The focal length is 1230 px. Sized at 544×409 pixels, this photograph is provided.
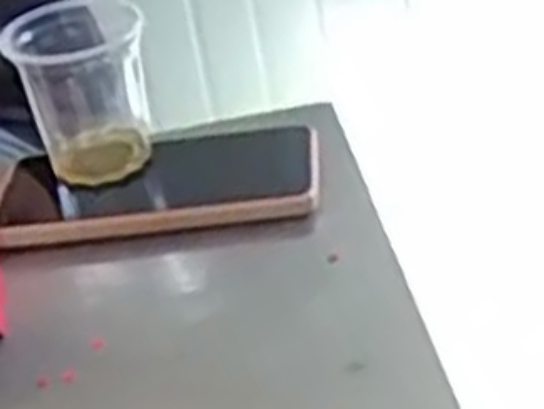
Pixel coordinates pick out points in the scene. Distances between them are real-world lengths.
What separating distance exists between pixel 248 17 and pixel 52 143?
58.11 inches

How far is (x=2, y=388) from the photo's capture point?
0.537m

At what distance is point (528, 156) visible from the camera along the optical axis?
7.212ft

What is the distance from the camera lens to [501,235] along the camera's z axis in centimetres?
222.0

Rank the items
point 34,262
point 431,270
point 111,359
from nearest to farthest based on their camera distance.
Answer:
point 111,359 < point 34,262 < point 431,270

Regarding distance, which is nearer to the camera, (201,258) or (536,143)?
(201,258)

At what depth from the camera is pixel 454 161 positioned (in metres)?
2.161

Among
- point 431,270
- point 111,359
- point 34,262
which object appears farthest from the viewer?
point 431,270

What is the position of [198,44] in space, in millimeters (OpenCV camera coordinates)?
(-116, -253, 1952)

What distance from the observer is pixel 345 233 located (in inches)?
23.46

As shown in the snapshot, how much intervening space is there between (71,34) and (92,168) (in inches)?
2.87

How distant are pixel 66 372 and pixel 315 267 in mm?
125

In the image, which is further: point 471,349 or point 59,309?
point 471,349

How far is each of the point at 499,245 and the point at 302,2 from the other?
576mm

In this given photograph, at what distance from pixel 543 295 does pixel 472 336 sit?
0.505 ft

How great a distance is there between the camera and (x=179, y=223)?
0.612 m

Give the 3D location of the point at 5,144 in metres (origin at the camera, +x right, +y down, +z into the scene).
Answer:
(-0.217, -0.049, 1.026)

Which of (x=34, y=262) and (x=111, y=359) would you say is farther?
(x=34, y=262)

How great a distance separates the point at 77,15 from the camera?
656mm

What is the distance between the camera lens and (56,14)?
0.644m

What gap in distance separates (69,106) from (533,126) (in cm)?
163.3

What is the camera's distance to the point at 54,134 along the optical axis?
67.5cm

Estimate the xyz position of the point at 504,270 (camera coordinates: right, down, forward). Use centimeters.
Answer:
(42.3, 12.1, 223.4)
